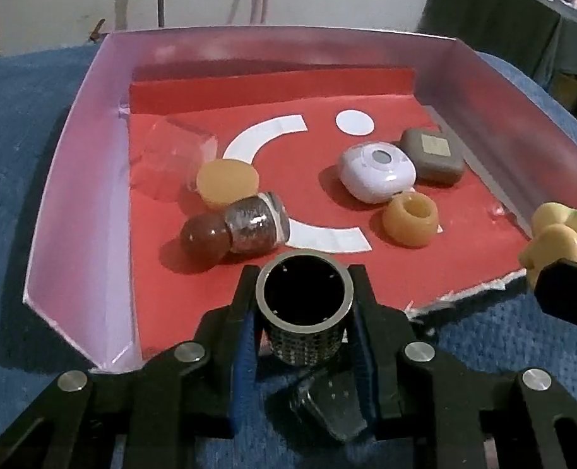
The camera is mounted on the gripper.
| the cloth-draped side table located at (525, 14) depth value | 0.96m |
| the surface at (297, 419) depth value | 0.16m |
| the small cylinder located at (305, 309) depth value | 0.13m |
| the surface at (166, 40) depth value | 0.25m |
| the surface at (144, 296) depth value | 0.19m |
